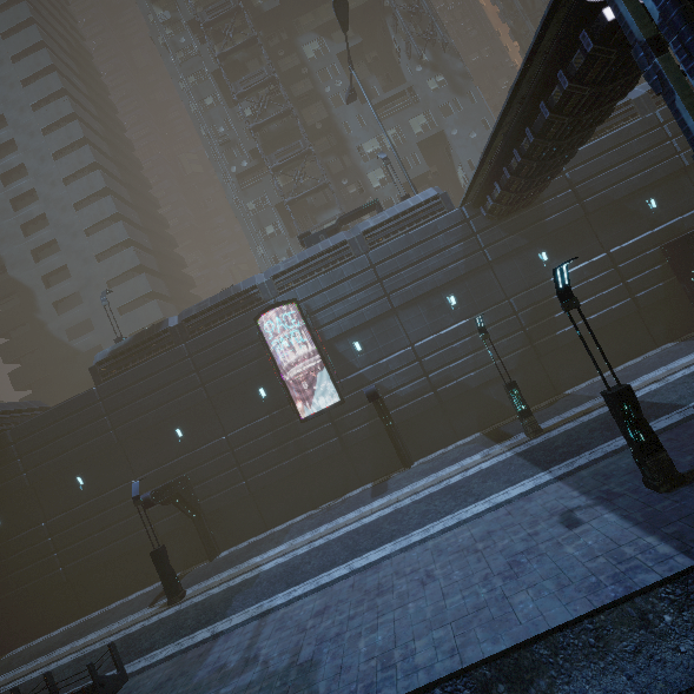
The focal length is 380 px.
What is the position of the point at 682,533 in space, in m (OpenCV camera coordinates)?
(6.38, 3.54, 6.90)

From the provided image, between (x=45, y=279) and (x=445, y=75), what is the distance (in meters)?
45.3

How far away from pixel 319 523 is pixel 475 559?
34.4ft

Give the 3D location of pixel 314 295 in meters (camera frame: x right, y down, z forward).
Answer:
(-1.88, -3.02, 22.16)

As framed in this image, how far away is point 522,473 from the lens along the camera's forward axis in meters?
12.8

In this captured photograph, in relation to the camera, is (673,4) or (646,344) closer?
(673,4)

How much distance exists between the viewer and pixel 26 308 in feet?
129

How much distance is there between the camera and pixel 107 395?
2288 cm

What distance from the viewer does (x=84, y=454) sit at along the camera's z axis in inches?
894

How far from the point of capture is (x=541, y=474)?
12.1m

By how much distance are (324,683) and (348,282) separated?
17862mm

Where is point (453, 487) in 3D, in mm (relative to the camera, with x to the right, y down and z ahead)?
(4195, 5521, 14607)

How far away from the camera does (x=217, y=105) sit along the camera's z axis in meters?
39.3

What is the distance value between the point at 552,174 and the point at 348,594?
19.4 m

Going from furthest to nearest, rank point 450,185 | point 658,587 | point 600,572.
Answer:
point 450,185 → point 600,572 → point 658,587

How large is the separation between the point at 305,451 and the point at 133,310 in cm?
2699

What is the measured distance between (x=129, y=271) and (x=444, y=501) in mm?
38432

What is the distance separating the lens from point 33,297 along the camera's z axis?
129 feet

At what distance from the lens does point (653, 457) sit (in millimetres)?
8319

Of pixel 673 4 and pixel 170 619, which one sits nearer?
pixel 673 4

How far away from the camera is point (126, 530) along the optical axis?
72.5 feet

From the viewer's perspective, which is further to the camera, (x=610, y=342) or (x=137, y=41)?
(x=137, y=41)

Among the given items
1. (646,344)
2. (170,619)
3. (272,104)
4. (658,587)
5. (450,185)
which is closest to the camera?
(658,587)
